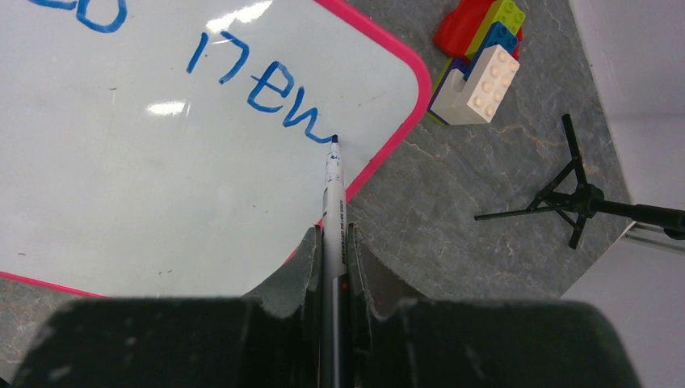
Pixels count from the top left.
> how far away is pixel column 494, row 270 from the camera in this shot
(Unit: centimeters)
45.1
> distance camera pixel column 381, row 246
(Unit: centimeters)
38.8
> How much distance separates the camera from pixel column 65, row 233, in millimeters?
225
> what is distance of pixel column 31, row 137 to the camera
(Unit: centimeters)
17.5
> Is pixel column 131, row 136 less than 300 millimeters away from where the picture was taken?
Yes.
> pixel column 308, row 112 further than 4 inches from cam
Yes.
